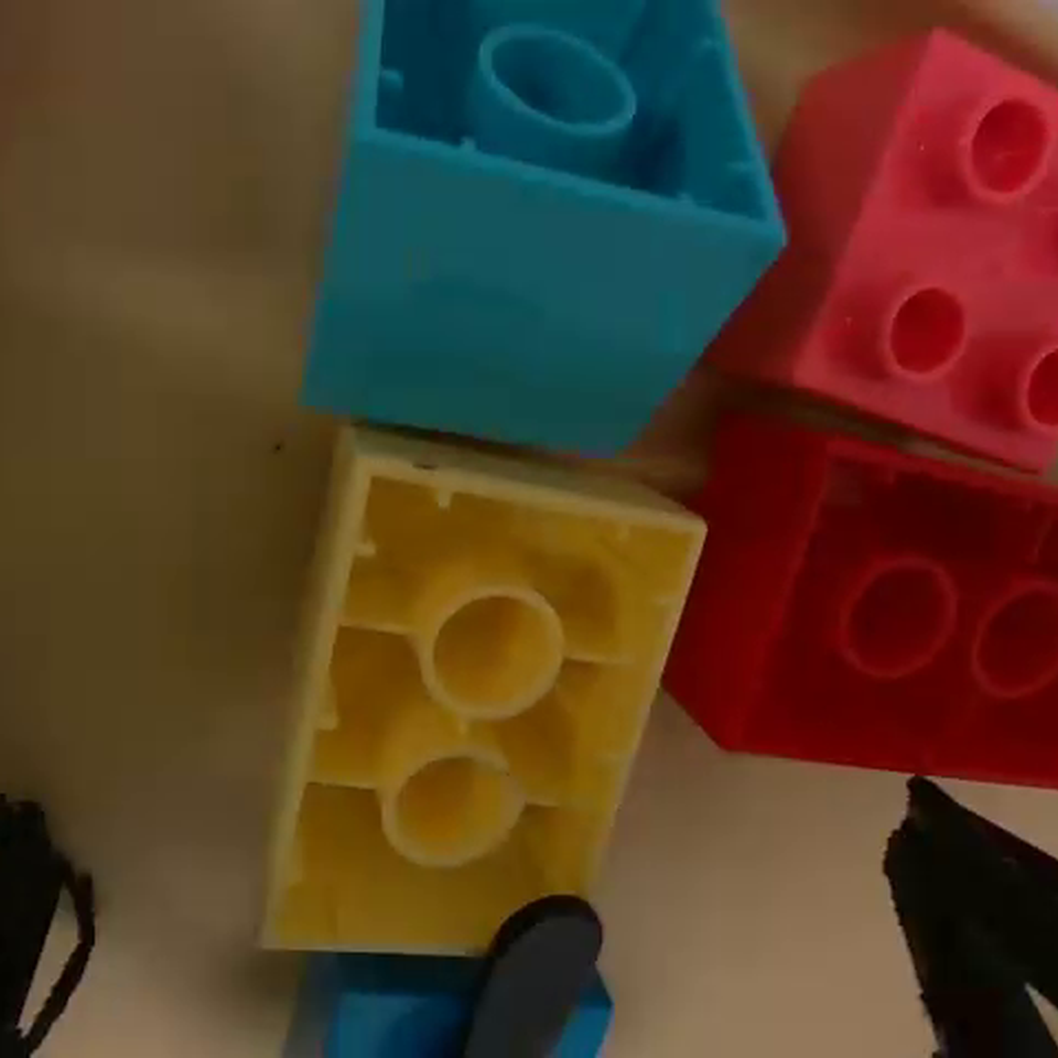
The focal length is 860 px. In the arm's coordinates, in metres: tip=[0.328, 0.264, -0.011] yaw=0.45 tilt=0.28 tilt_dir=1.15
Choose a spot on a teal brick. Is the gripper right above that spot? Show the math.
Teal brick: pixel (494, 333)
Spot straight below the gripper: (462, 849)
Error right in the picture: about 0.000 m
Error up in the picture: about 0.055 m
Picture right, in the arm's axes = (cos(yaw), sin(yaw)) = (cos(0.45), sin(0.45)) = (0.900, 0.435)
Picture up, in the arm's axes = (-sin(yaw), cos(yaw)) = (-0.435, 0.900)
Move = error right * picture right + error up * picture up = 0.000 * (0.900, 0.435) + 0.055 * (-0.435, 0.900) = (-0.024, 0.050) m
Goal = tip + move = (0.328, 0.264) + (-0.024, 0.050) = (0.304, 0.314) m
Distance to move = sqrt((-0.024)^2 + 0.050^2) = 0.055 m
Lined up (within 0.02 m)? 0.055 >= 0.02, so no
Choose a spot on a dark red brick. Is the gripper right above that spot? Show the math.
Dark red brick: pixel (924, 618)
Spot straight below the gripper: (462, 849)
Error right in the picture: about 0.049 m
Error up in the picture: about 0.025 m
Picture right, in the arm's axes = (cos(yaw), sin(yaw)) = (cos(0.45), sin(0.45)) = (0.900, 0.435)
Picture up, in the arm's axes = (-sin(yaw), cos(yaw)) = (-0.435, 0.900)
Move = error right * picture right + error up * picture up = 0.049 * (0.900, 0.435) + 0.025 * (-0.435, 0.900) = (0.033, 0.044) m
Goal = tip + move = (0.328, 0.264) + (0.033, 0.044) = (0.361, 0.308) m
Distance to move = sqrt(0.033^2 + 0.044^2) = 0.055 m
Lined up (within 0.02 m)? 0.055 >= 0.02, so no
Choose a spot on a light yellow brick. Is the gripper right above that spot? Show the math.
Light yellow brick: pixel (474, 686)
Spot straight below the gripper: (462, 849)
Error right in the picture: about 0.000 m
Error up in the picture: about 0.022 m
Picture right, in the arm's axes = (cos(yaw), sin(yaw)) = (cos(0.45), sin(0.45)) = (0.900, 0.435)
Picture up, in the arm's axes = (-sin(yaw), cos(yaw)) = (-0.435, 0.900)
Move = error right * picture right + error up * picture up = 0.000 * (0.900, 0.435) + 0.022 * (-0.435, 0.900) = (-0.010, 0.020) m
Goal = tip + move = (0.328, 0.264) + (-0.010, 0.020) = (0.318, 0.284) m
Distance to move = sqrt((-0.010)^2 + 0.020^2) = 0.022 m
Lined up (within 0.02 m)? 0.022 >= 0.02, so no
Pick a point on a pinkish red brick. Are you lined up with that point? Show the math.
Pinkish red brick: pixel (990, 265)
Spot straight below the gripper: (462, 849)
Error right in the picture: about 0.050 m
Error up in the picture: about 0.062 m
Picture right, in the arm's axes = (cos(yaw), sin(yaw)) = (cos(0.45), sin(0.45)) = (0.900, 0.435)
Picture up, in the arm's axes = (-sin(yaw), cos(yaw)) = (-0.435, 0.900)
Move = error right * picture right + error up * picture up = 0.050 * (0.900, 0.435) + 0.062 * (-0.435, 0.900) = (0.018, 0.078) m
Goal = tip + move = (0.328, 0.264) + (0.018, 0.078) = (0.346, 0.342) m
Distance to move = sqrt(0.018^2 + 0.078^2) = 0.080 m
Lined up (within 0.02 m)? 0.080 >= 0.02, so no
